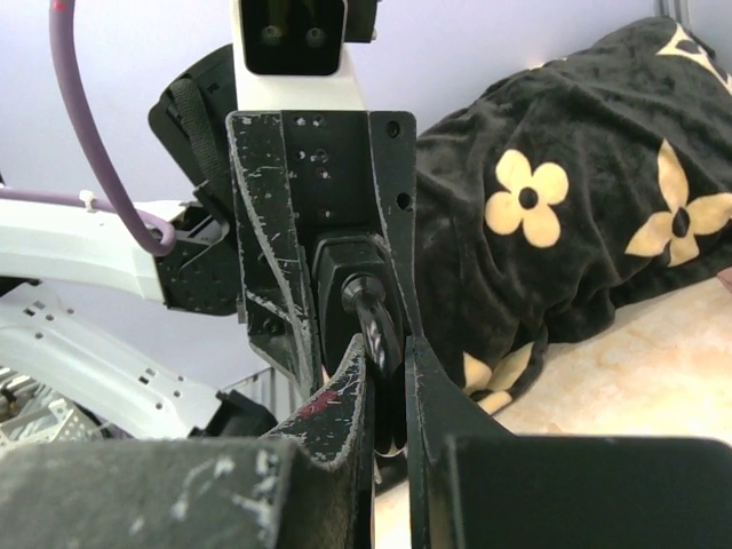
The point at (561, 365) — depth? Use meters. 0.543 m.
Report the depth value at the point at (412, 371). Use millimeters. 112 mm.
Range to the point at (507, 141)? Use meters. 0.559 m.
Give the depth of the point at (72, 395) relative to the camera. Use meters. 0.437 m.
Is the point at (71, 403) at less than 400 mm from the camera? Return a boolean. False
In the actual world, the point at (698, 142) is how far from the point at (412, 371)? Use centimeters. 58.8 cm.
